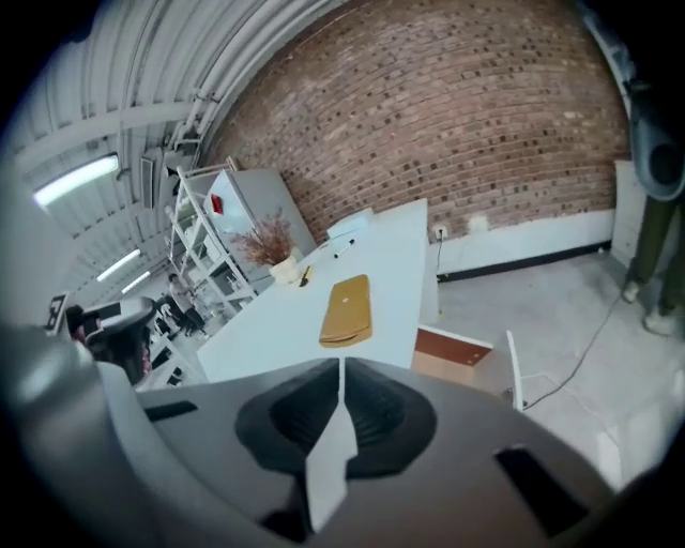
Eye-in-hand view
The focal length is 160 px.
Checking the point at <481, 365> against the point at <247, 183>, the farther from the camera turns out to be the point at <247, 183>.
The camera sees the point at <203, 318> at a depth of 2832 millimetres.
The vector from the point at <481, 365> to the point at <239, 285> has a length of 2145 millimetres.
